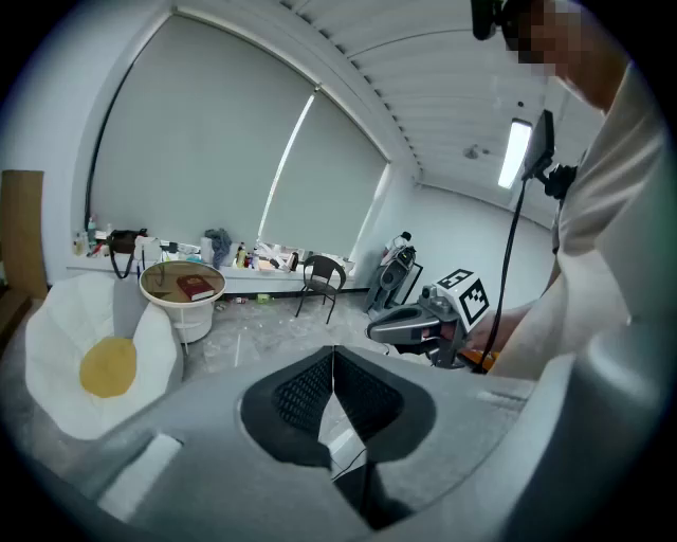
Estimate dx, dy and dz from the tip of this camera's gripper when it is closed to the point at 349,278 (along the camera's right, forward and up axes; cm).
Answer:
(20.9, 277.6, -11.8)

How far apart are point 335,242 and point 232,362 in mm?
2088

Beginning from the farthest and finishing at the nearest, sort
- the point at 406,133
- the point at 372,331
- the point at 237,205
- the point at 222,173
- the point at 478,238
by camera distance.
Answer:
the point at 478,238, the point at 406,133, the point at 237,205, the point at 222,173, the point at 372,331

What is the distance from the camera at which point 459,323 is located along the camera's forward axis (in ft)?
0.603

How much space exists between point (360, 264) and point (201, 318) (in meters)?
2.490

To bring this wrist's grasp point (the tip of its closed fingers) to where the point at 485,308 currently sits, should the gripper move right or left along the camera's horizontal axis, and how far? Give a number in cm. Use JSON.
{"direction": "right", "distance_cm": 20.9}

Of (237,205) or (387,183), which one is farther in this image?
(387,183)

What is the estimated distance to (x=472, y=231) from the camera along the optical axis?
249.8 cm

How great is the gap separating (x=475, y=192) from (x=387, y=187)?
1.772 metres

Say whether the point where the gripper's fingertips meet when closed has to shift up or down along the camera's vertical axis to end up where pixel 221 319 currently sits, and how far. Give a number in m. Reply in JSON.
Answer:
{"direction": "down", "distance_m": 0.405}

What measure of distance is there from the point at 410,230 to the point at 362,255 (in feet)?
4.533

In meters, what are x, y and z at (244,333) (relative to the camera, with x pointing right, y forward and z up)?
(-0.816, 1.236, -0.568)

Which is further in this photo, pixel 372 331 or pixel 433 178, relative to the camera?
pixel 433 178

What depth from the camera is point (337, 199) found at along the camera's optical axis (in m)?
2.196

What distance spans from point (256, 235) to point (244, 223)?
7.19 inches

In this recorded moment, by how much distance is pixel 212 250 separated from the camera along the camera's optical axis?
125.0cm

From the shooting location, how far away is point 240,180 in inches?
50.60

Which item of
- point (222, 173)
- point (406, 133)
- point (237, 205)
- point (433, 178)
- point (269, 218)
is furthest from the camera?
point (433, 178)

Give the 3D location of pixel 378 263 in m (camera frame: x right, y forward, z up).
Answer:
(0.860, 3.329, 0.138)

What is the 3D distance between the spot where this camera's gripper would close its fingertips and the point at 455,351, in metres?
0.210

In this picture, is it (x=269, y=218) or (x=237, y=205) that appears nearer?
(x=237, y=205)

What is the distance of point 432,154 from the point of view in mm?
2199

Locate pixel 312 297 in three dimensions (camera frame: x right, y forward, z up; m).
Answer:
(-0.377, 2.360, -0.428)

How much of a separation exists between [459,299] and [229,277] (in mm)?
1776

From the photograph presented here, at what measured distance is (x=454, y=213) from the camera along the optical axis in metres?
2.725

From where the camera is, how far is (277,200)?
164.2 centimetres

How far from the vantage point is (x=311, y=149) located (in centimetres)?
160.8
